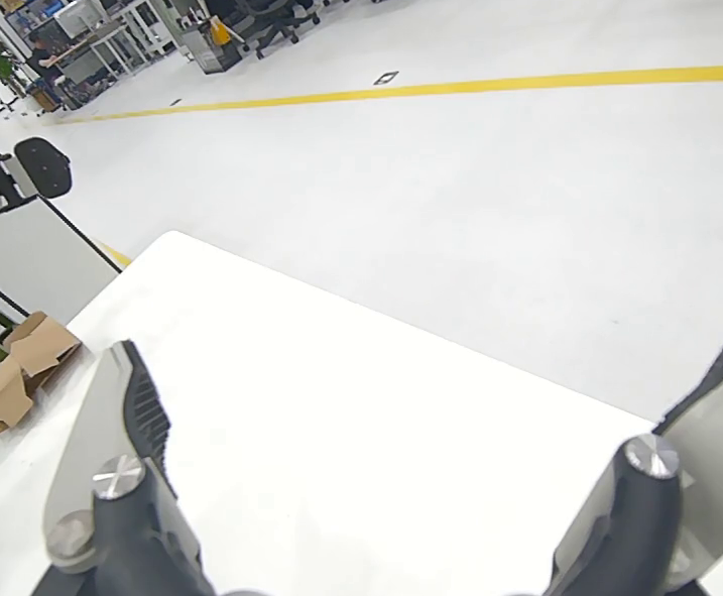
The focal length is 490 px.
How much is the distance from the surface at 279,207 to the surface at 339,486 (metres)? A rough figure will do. 1.7 m
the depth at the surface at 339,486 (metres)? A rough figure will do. 0.4 m
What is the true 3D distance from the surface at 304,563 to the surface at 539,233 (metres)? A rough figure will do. 1.1 m
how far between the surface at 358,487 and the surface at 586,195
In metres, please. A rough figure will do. 1.2 m
